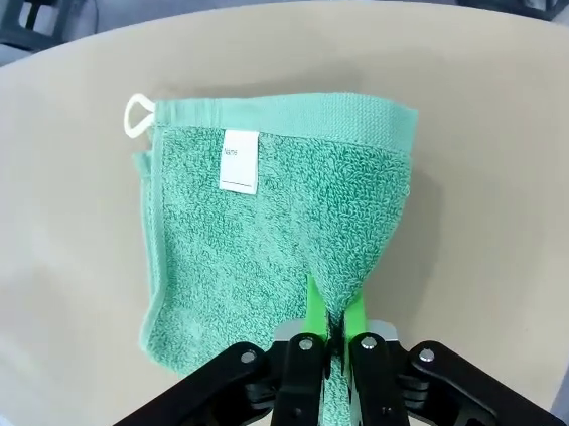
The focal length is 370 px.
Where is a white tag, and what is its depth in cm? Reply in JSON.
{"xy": [238, 167], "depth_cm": 18.3}
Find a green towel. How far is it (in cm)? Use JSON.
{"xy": [234, 256], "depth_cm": 19.6}
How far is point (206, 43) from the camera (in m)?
0.212
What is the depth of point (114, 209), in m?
0.246
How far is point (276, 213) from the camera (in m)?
0.176
